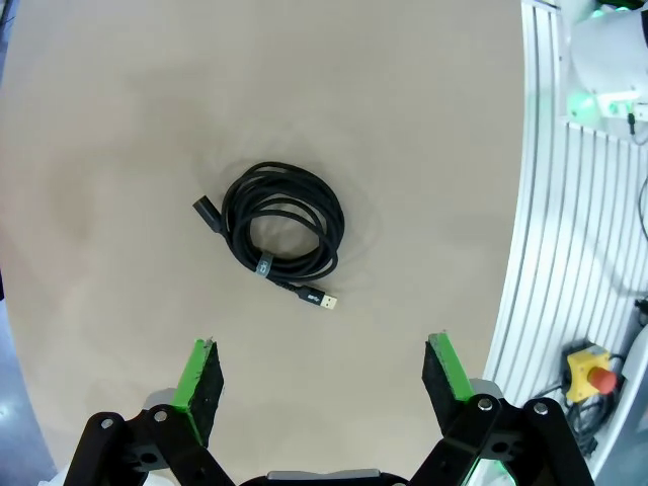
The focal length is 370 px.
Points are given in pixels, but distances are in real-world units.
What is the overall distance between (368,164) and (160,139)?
0.196 meters

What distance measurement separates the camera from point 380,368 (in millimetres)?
361

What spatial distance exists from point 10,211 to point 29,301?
0.114 meters

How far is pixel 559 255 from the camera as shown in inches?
19.10

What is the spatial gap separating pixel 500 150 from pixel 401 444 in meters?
0.341

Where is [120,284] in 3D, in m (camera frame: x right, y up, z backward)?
(-0.212, -0.036, -0.344)

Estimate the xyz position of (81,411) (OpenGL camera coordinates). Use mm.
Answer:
(-324, -217, -383)

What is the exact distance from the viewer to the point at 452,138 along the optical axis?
1.026 ft

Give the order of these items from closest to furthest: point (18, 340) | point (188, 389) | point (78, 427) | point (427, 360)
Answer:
point (188, 389)
point (427, 360)
point (18, 340)
point (78, 427)

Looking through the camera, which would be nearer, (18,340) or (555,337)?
(18,340)

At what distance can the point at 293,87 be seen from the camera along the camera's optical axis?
304 mm

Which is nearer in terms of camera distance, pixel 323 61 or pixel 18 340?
pixel 323 61

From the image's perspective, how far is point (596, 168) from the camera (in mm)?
455

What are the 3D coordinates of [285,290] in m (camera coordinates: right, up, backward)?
(-0.036, -0.038, -0.343)

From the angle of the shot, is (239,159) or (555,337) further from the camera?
(555,337)

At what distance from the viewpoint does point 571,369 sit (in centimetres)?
48.9

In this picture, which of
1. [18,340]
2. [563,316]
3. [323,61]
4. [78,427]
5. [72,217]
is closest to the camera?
[323,61]

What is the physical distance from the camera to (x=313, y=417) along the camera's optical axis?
14.75 inches

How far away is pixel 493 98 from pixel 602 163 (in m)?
0.321

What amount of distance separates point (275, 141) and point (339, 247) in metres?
0.112

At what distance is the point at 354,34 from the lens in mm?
293

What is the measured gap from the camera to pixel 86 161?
1.039 feet

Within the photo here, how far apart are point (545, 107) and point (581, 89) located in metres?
0.079
